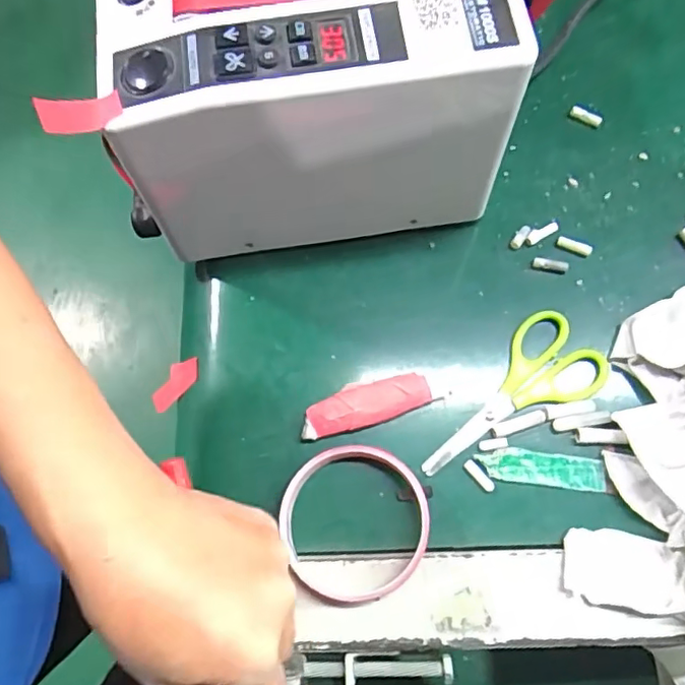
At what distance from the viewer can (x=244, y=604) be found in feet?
0.675

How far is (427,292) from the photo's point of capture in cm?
39.6

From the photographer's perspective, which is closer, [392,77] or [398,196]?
[392,77]

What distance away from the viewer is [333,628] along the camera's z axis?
328mm

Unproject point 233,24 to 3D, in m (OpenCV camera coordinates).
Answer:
(-0.052, -0.151, 0.282)

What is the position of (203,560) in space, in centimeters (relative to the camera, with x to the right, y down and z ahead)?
(-4.8, 7.6, 20.6)

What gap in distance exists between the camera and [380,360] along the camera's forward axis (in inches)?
14.94

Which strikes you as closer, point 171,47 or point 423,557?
point 171,47

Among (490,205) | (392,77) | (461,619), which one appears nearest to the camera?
(392,77)

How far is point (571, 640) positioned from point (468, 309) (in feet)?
0.659

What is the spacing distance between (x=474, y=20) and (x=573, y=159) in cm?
17.8

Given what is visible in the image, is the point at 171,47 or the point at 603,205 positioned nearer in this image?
the point at 171,47

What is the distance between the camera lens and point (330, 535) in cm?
34.9

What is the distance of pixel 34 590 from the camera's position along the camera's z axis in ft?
1.259

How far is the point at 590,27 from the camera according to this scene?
17.94 inches

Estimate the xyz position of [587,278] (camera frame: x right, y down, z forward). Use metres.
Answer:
(0.162, -0.042, 0.392)

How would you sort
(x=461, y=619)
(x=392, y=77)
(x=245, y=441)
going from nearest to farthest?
(x=392, y=77)
(x=461, y=619)
(x=245, y=441)

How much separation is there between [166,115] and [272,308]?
150mm

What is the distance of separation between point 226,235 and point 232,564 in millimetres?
221

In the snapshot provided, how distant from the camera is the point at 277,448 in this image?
0.365 meters

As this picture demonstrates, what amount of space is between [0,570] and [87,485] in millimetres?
216

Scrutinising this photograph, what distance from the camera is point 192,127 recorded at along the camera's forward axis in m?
0.280

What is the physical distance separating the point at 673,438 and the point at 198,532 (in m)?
0.272
